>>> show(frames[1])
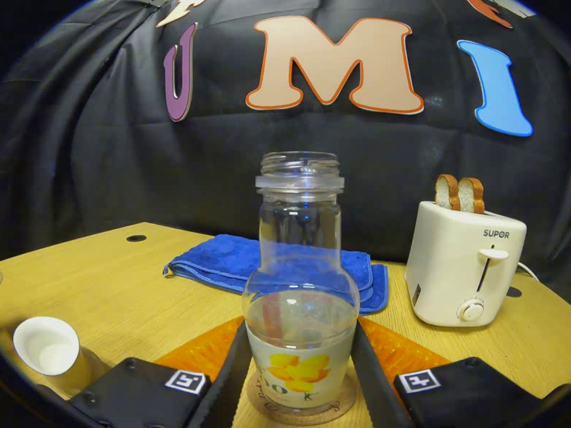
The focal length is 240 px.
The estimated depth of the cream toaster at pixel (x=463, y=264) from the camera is 19 centimetres.
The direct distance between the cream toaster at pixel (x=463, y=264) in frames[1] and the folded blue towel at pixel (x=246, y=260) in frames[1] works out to 33 centimetres.
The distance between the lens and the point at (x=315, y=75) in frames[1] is 39 centimetres.
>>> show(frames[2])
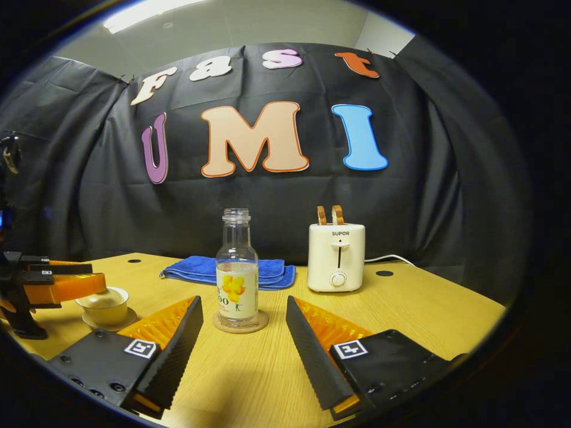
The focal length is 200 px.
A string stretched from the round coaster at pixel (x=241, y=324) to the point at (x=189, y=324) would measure 17 centimetres.
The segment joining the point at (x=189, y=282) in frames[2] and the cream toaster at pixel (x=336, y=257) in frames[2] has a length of 37 centimetres.
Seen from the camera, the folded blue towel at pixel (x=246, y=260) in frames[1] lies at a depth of 39 centimetres.
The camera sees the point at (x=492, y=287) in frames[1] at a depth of 17 centimetres.
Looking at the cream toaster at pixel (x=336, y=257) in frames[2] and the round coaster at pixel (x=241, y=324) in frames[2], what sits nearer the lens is the round coaster.
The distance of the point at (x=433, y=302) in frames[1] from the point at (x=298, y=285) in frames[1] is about 22 centimetres.
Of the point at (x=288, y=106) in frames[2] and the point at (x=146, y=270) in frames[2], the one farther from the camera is the point at (x=288, y=106) in frames[2].
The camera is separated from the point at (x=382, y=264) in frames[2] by 56 centimetres.
